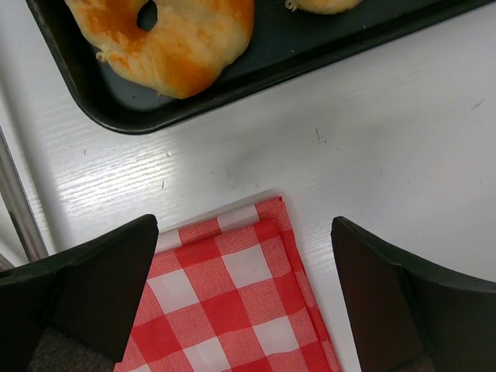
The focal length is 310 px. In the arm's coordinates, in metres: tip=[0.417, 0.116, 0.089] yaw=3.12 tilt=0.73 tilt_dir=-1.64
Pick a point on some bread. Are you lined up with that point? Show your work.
Bread: pixel (197, 36)
Where the gripper would land if lowered vertically: (243, 195)
Offset right in the picture ≈ -0.025 m
Offset up in the picture ≈ 0.097 m
Picture right, in the arm's axes = (cos(yaw), sin(yaw)) = (cos(3.12), sin(3.12)) = (-1.000, 0.022)
Picture up, in the arm's axes = (-sin(yaw), cos(yaw)) = (-0.022, -1.000)
Move = offset right * picture right + offset up * picture up = -0.025 * (-1.000, 0.022) + 0.097 * (-0.022, -1.000) = (0.023, -0.098) m
Goal = tip + move = (0.417, 0.116) + (0.023, -0.098) = (0.440, 0.018) m
Length of the move = sqrt(0.023^2 + (-0.098)^2) = 0.101 m
Lined up (within 0.02 m)? 0.101 >= 0.02, so no
